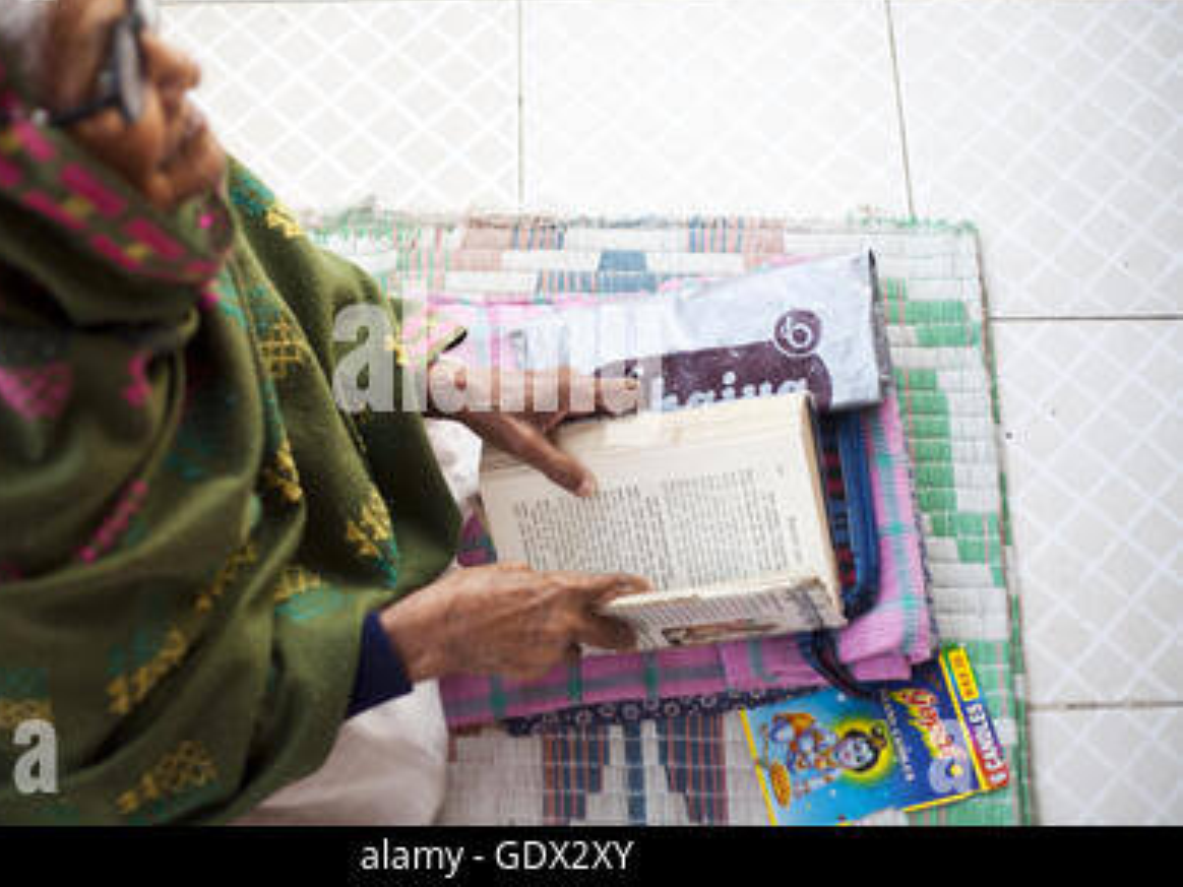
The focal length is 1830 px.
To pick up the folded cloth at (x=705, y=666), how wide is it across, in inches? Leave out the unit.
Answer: 12.6
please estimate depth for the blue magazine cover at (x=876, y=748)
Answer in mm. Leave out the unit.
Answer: 1225
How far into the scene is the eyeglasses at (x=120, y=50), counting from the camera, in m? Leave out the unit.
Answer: 0.822
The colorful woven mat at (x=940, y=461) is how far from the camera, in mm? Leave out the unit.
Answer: 1297
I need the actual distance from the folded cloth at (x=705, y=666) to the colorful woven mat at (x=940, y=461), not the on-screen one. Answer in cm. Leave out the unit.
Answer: 22.8
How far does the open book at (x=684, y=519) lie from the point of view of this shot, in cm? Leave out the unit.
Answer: 118.3
